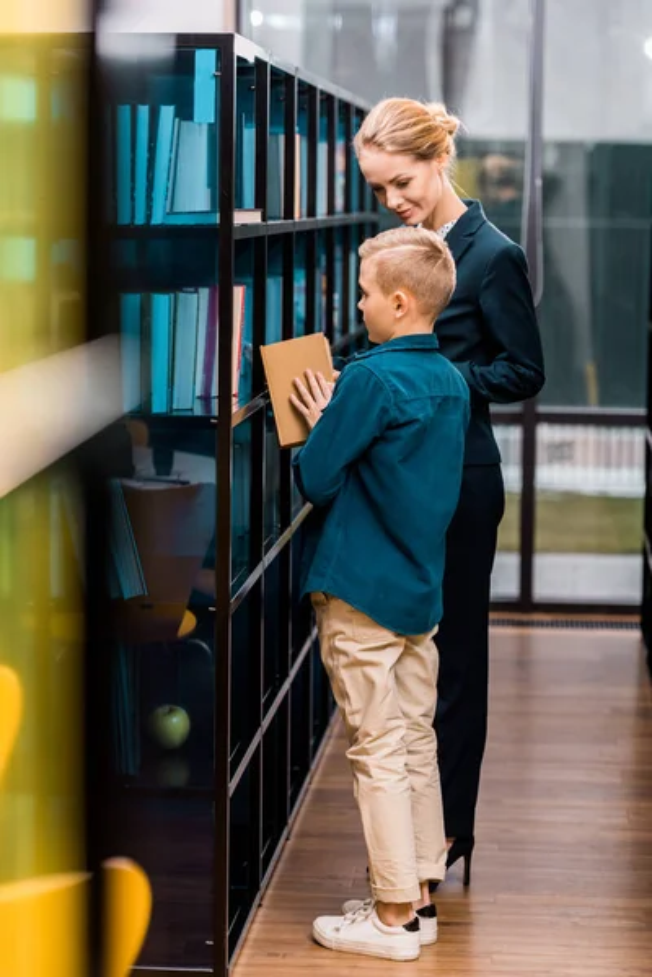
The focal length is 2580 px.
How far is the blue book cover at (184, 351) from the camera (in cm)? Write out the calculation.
Edge pixels: (187, 292), (182, 411)
Physical size ≈ 19.3 cm
Size in the image = √((187 − 182)² + (411 − 292)²) = 119 px
Distance from the camera = focal length × physical size / size in the image = 2580 × 19.3 / 119 = 418.4 cm
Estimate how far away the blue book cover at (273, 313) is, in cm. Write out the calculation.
Edge pixels: (274, 276), (273, 342)
Physical size ≈ 13.4 cm
Size in the image = √((274 − 273)² + (342 − 276)²) = 66 px
Distance from the camera = focal length × physical size / size in the image = 2580 × 13.4 / 66 = 523.8 cm
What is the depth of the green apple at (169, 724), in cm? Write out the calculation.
Edge pixels: (169, 704), (169, 749)
Physical size ≈ 7.5 cm
Size in the image = 749 − 704 = 45 px
Distance from the camera = focal length × physical size / size in the image = 2580 × 7.5 / 45 = 430.0 cm
